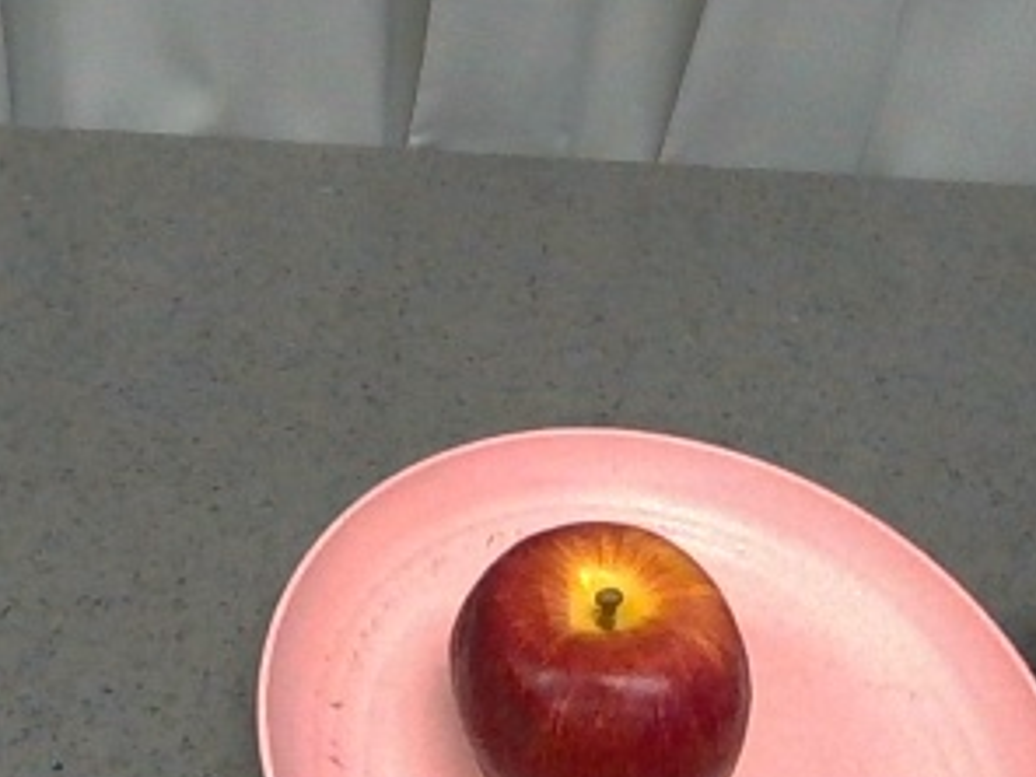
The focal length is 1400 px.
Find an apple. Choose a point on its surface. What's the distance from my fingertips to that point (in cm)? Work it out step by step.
Where the fingertips would meet: at (467, 488), depth: about 10.2 cm
Apple: at (596, 652), depth: about 34.8 cm
Ahead = object depth - fingertip depth = 34.8 - 10.2 = 24.6 cm
Right of the fingertips: about 5.7 cm
Down from the fingertips: about 8.6 cm
Distance = sqrt(ahead^2 + right^2 + down^2) = sqrt(24.6^2 + 5.7^2 + 8.6^2) = 26.7 cm
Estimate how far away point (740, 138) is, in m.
0.699
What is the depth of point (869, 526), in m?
0.452
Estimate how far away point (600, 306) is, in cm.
60.2
